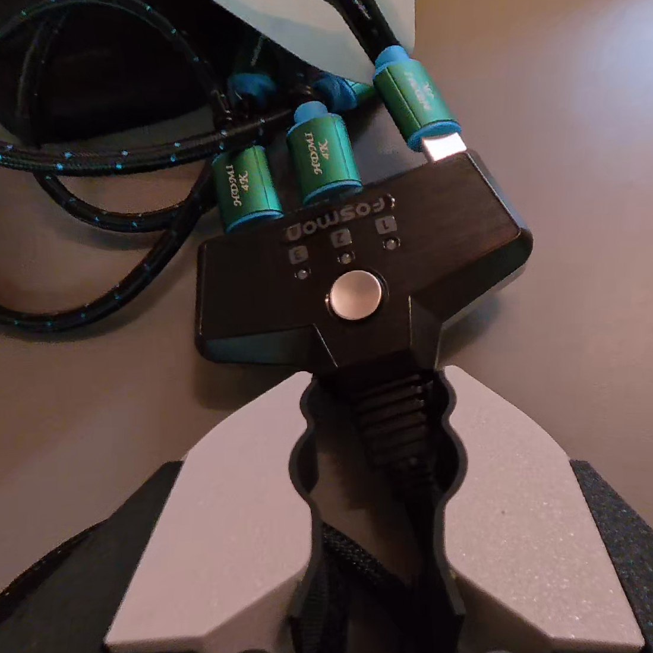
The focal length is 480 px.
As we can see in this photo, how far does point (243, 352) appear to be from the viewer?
145 mm

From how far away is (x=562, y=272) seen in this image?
15.0 centimetres

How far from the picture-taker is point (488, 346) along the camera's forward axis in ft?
0.479

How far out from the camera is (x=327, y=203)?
0.151 metres

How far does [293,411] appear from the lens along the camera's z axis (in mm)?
107

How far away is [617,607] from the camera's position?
2.24 inches

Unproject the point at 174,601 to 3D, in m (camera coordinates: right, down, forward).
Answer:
(-0.021, 0.039, 0.065)

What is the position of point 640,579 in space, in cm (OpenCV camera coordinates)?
(4.7, 3.7, 6.1)

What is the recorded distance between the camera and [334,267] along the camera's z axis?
0.460ft

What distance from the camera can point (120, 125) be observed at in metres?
0.224

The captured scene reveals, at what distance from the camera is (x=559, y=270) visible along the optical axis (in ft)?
0.495

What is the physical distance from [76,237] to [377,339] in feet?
0.457

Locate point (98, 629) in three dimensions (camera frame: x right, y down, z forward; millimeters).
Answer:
(-30, 40, 62)
